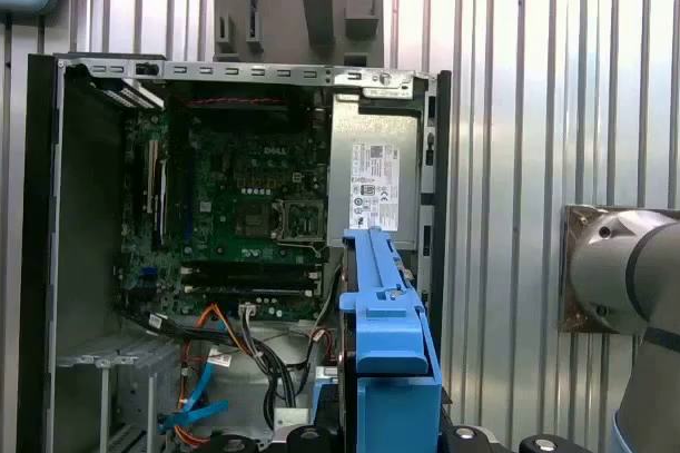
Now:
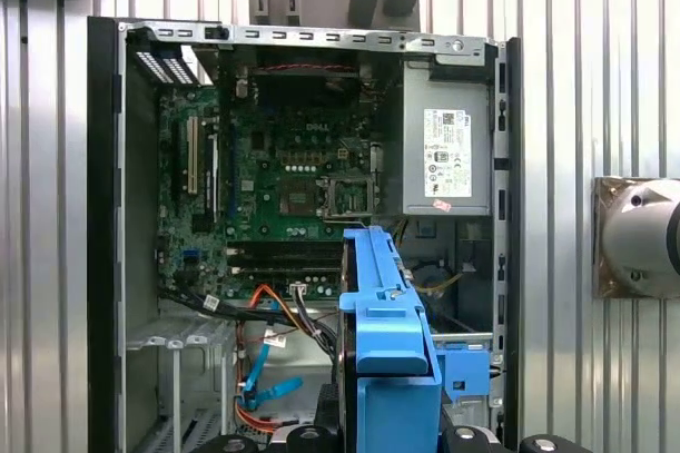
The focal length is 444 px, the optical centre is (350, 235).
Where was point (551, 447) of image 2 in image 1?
on the gripper
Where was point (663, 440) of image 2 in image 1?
out of view
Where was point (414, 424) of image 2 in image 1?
moved
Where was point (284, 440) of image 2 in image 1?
on the gripper
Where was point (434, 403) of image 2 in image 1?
on the gripper
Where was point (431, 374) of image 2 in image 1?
on the gripper
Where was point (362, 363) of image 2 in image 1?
on the gripper
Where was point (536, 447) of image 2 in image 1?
on the gripper
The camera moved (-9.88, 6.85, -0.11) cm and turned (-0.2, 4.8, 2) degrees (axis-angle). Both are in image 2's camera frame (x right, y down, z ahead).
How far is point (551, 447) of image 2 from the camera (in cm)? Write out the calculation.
In image 1: it moves with the camera, so can't triangulate
Depth ≈ 10.8 cm
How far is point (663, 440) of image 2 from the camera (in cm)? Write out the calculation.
In image 1: out of view, so can't triangulate
Depth ≈ 59.1 cm
